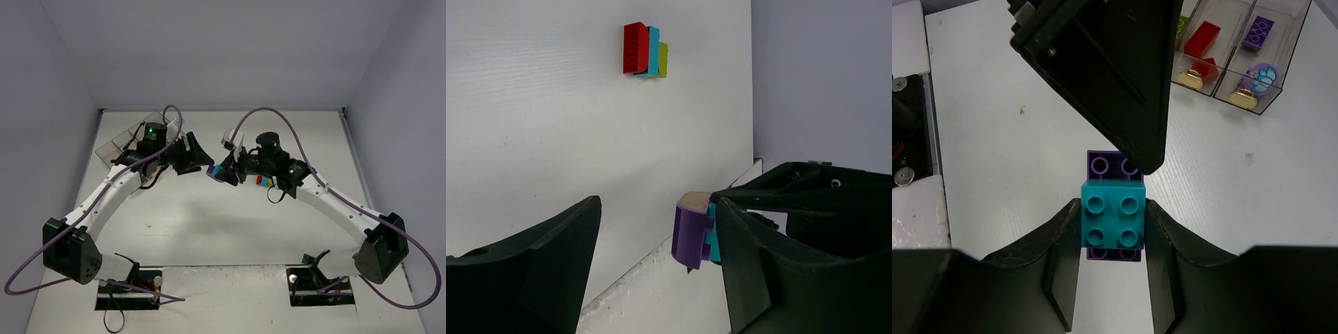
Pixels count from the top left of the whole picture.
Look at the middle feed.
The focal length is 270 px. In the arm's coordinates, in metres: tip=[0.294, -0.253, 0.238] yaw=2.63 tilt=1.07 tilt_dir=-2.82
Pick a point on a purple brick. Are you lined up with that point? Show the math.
Purple brick: at (690, 230)
Where the gripper would land, going straight down: (504, 164)
Gap right in the image: about 0.008 m
Gap up in the image: about -0.014 m
Image right, in the arm's axes = (cos(yaw), sin(yaw)) = (cos(2.63), sin(2.63)) = (-0.872, 0.490)
Image up, in the arm's axes = (-sin(yaw), cos(yaw)) = (-0.490, -0.872)
Move = gap right * image right + gap up * image up = 0.008 * (-0.872, 0.490) + (-0.014) * (-0.490, -0.872) = (0.000, 0.016) m
New position = tip + move = (0.294, -0.253) + (0.000, 0.016) = (0.294, -0.237) m
Length of the move = sqrt(0.000^2 + 0.016^2) = 0.016 m
Lined up (within 0.02 m)? 0.016 < 0.02, so yes
